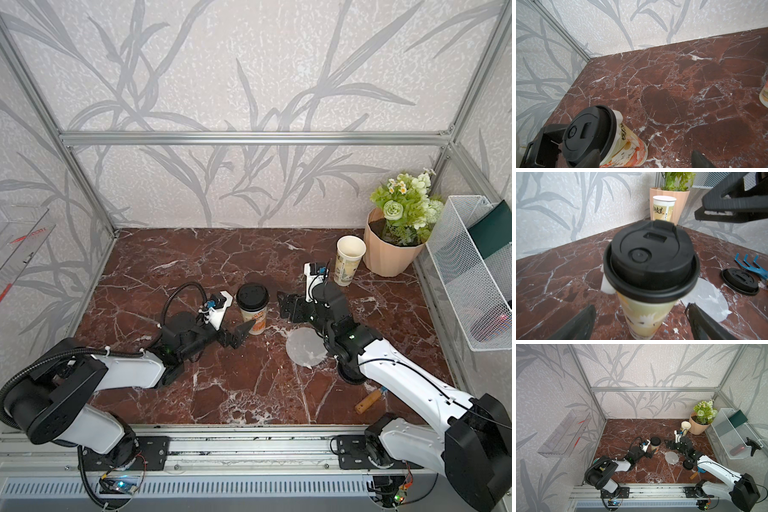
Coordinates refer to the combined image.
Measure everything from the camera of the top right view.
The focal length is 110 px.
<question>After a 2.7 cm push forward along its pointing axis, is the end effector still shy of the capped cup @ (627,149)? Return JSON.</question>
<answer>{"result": true}</answer>
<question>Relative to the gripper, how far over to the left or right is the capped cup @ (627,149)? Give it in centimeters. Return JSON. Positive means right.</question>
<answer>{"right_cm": -3.0}</answer>
